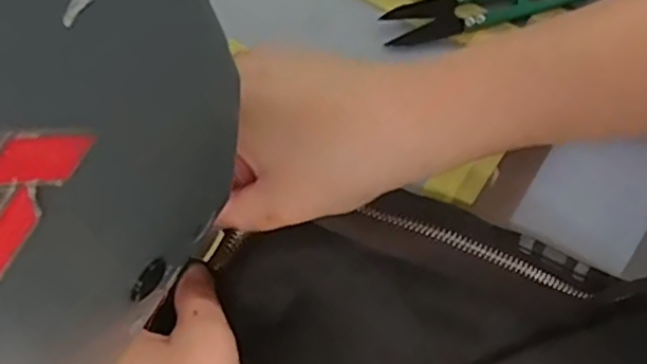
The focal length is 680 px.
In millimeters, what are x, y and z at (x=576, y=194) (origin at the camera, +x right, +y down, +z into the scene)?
(119, 7, 317)

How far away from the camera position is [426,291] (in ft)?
0.959

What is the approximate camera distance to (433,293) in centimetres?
29.2

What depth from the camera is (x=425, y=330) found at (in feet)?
0.954

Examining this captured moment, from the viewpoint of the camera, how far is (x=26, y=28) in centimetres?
10.8

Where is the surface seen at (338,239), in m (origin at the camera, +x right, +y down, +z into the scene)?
(0.007, 0.027, 0.298)

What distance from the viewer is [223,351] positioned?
265mm

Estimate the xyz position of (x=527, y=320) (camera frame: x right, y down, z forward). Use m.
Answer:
(0.090, 0.061, 0.291)

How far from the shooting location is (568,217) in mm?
317

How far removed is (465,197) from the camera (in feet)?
1.064

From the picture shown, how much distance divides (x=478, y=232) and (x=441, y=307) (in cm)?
3.7

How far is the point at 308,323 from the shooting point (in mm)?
295

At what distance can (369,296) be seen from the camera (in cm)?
29.4

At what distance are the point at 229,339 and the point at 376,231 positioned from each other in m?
0.079
